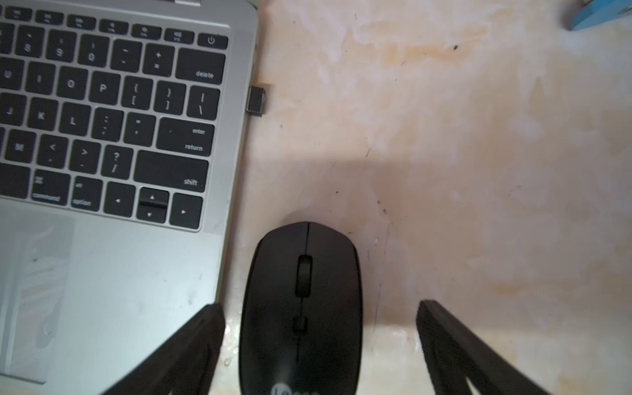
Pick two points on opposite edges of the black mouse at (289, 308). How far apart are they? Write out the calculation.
Physical size ≈ 5.4 cm
Endpoints: (243, 308), (362, 308)
Apparent size = 362 − 243 = 119 px
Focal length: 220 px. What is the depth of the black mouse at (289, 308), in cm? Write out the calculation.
Distance = focal length × physical size / apparent size = 220 × 5.4 / 119 = 10.0 cm
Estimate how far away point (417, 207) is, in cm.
12.4
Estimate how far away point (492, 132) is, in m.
0.124
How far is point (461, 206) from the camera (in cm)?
12.3
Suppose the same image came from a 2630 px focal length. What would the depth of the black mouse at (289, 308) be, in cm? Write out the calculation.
Distance = focal length × physical size / apparent size = 2630 × 5.4 / 119 = 119.3 cm
